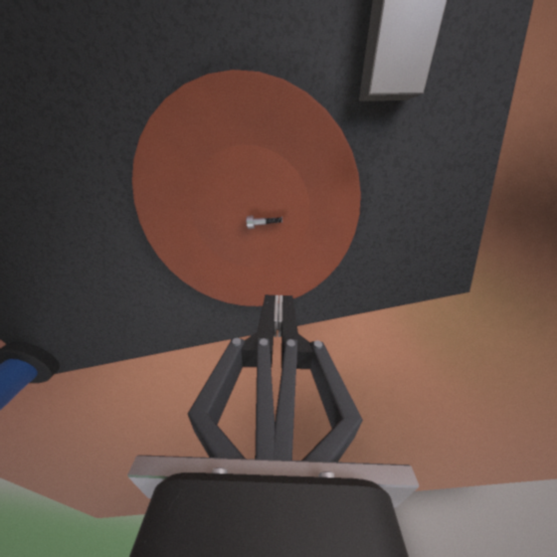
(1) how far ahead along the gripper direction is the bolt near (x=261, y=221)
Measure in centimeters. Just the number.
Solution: 11
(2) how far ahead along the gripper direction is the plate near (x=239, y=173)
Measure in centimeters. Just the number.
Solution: 12
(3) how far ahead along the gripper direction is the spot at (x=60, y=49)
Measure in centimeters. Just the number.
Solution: 13
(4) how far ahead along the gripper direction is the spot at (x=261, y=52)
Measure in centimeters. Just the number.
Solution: 13
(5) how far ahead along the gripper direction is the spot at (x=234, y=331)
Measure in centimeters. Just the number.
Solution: 12
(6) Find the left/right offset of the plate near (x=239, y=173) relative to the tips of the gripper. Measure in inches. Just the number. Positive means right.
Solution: -2
